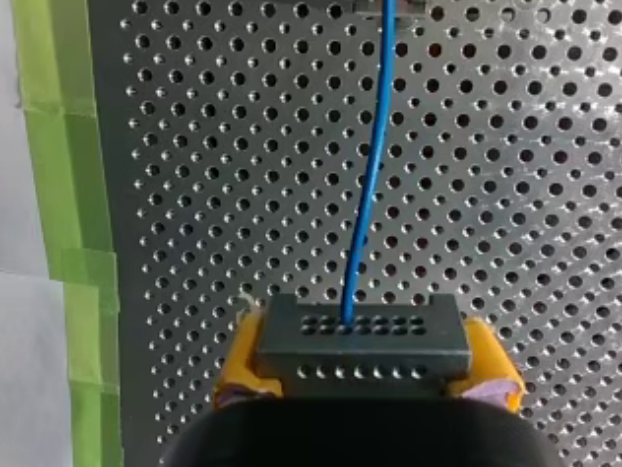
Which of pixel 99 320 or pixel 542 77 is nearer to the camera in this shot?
pixel 542 77

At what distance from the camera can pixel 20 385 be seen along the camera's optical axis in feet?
1.571

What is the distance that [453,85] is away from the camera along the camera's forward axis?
1.164 feet

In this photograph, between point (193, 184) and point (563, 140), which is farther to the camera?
point (193, 184)

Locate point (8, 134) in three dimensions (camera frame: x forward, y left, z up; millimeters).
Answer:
(415, 201, 65)

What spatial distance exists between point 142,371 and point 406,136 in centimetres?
26.1

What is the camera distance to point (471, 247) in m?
0.381

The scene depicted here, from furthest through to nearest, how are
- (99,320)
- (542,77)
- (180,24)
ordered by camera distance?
(99,320)
(180,24)
(542,77)

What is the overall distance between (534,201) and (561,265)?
0.047 m

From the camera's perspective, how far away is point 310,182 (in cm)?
38.8

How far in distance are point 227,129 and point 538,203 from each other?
8.09 inches

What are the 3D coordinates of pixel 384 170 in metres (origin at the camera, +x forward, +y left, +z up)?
(0.376, -0.047, 0.040)

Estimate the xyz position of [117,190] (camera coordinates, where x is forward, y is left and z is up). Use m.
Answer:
(0.413, 0.130, 0.029)

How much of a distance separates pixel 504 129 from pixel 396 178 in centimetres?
7.3

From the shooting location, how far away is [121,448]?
0.476 m

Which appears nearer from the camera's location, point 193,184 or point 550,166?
point 550,166

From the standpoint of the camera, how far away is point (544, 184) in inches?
14.22

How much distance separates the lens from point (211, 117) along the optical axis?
0.391 metres

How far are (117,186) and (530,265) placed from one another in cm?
28.1

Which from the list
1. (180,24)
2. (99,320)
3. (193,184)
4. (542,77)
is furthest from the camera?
(99,320)

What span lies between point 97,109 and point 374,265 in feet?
0.679

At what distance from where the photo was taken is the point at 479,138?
373mm

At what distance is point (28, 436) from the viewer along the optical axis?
493 millimetres
